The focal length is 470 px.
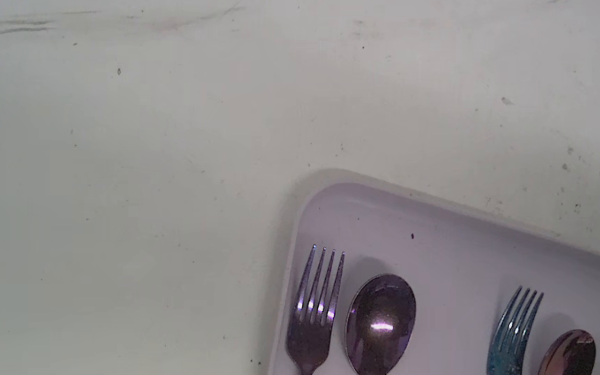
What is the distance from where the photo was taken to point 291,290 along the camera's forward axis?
0.25 m

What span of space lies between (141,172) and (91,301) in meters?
0.07

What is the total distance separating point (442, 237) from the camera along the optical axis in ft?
0.94

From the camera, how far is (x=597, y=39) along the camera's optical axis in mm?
375

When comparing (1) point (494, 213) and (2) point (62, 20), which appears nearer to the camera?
(2) point (62, 20)

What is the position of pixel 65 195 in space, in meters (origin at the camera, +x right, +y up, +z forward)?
(-0.115, -0.005, 0.227)

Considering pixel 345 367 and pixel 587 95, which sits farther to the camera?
pixel 587 95

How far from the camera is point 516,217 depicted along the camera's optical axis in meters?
0.31

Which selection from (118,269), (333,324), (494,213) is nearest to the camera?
(118,269)

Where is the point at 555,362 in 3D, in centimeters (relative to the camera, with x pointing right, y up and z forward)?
(15.3, -9.9, 27.3)

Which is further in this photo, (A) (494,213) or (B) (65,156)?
(A) (494,213)

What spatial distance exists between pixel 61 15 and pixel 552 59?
31.5 centimetres

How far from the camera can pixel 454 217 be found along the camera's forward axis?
29.2cm

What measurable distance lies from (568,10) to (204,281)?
0.32 metres

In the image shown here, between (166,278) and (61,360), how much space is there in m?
0.06

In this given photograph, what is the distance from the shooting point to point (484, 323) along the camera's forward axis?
278 millimetres

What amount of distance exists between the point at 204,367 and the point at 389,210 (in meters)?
0.14

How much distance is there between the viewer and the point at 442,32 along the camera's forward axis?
1.079ft

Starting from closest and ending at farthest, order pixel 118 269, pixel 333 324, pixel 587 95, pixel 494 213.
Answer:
1. pixel 118 269
2. pixel 333 324
3. pixel 494 213
4. pixel 587 95

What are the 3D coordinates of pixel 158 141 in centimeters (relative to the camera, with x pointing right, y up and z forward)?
(-7.4, 2.0, 24.9)

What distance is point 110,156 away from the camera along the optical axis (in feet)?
0.78

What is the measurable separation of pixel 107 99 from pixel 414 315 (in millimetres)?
192

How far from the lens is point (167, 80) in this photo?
260 millimetres
